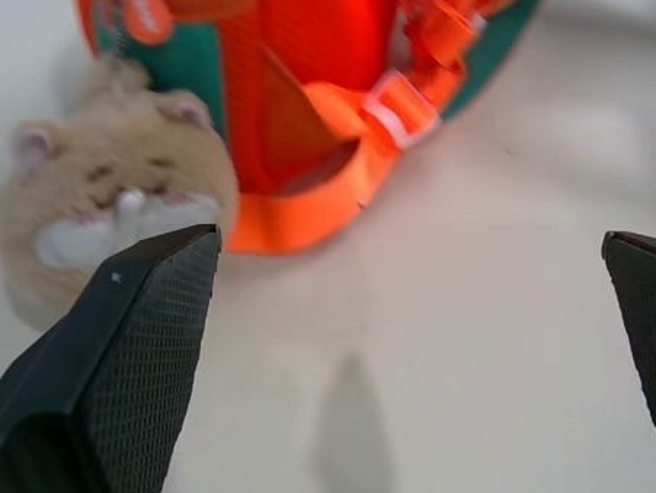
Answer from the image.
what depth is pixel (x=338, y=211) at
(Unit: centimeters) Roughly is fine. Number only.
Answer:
24
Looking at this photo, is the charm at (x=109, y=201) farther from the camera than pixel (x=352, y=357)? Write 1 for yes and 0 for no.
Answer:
0
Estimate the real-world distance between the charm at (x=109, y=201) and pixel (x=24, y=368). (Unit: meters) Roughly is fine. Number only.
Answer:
0.11
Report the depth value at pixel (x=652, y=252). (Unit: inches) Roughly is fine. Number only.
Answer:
3
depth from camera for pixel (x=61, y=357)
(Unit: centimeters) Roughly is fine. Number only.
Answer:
6
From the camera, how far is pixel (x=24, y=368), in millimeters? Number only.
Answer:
65
